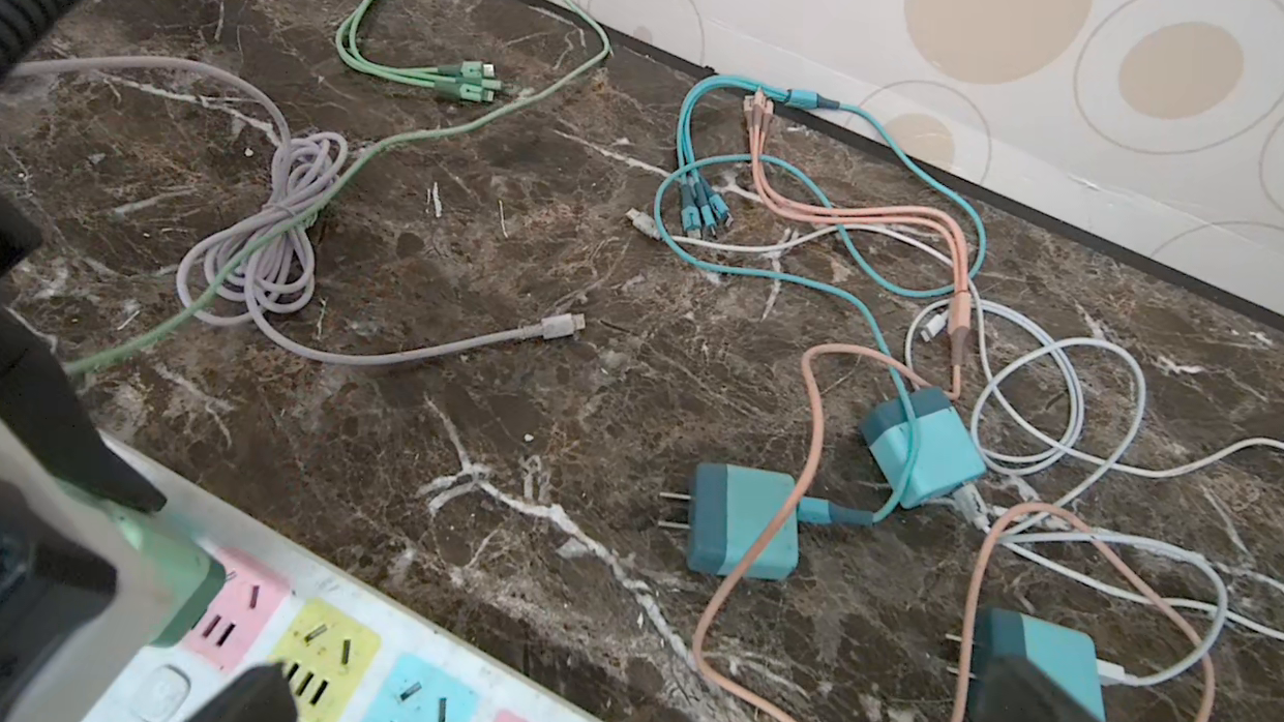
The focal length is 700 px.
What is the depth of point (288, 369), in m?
0.35
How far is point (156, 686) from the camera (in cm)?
24.5
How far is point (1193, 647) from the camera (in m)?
0.32
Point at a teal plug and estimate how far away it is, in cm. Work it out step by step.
Pixel: (951, 459)
Endpoints: (880, 466), (963, 423)
Size in the image = √((963 − 880)² + (466 − 423)²) = 93 px
Real size ≈ 4.5 cm
Depth = focal length × real size / size in the image = 700 × 4.5 / 93 = 33.9 cm
